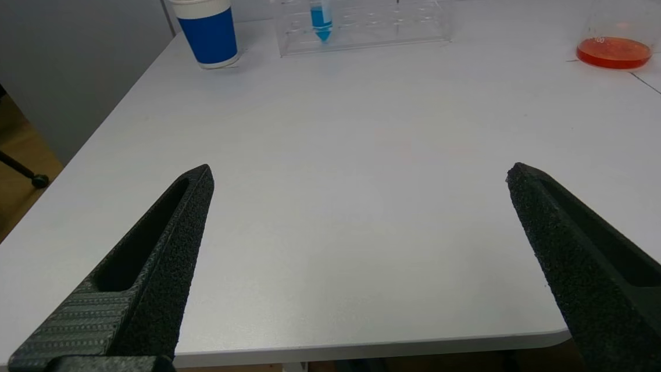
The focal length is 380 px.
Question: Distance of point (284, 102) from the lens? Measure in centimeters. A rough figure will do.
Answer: 44cm.

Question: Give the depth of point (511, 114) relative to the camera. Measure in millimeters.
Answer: 375mm.

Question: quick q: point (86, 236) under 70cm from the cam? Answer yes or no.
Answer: Yes.

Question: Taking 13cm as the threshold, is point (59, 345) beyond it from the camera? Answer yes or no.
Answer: No.

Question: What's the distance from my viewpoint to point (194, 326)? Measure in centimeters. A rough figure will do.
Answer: 23cm.

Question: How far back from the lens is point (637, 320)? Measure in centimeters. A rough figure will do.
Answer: 7cm.

